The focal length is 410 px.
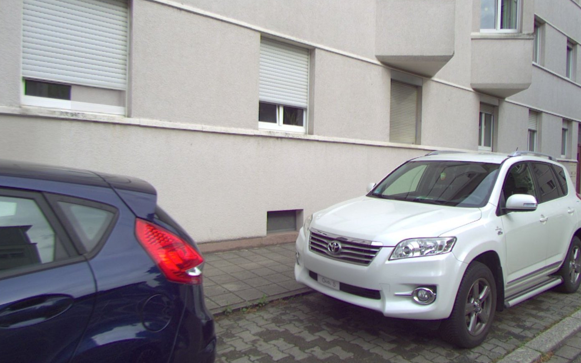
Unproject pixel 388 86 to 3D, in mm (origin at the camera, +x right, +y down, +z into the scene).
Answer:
(2095, -1935, 8709)

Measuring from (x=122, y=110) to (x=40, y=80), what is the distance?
0.98 m

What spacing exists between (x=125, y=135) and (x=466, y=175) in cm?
488

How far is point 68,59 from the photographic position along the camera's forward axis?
5.01 meters

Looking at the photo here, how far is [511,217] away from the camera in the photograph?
3922 millimetres

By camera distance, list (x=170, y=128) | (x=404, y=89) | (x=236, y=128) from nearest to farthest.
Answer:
(x=170, y=128)
(x=236, y=128)
(x=404, y=89)

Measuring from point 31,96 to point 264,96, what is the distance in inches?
130

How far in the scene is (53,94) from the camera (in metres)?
5.30

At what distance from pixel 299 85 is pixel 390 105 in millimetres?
2549

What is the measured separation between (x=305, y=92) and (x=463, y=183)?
3.13m

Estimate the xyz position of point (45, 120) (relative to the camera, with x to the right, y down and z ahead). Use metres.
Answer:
(-2.82, -0.68, 4.79)

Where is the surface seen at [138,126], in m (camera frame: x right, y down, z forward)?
(-2.00, -0.70, 5.46)

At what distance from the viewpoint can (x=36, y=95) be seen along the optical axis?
203 inches

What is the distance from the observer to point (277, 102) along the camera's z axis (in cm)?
706

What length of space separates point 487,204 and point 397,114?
5611 mm

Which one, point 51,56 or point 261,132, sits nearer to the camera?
point 51,56

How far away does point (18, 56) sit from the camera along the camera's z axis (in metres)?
4.60

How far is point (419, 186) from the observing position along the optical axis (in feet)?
18.5

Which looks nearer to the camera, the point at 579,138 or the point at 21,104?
the point at 21,104

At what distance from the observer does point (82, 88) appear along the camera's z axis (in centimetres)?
553

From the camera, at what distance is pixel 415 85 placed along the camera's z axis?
9533 mm

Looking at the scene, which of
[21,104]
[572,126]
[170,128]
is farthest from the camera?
[572,126]

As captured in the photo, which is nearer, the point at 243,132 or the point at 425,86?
the point at 243,132
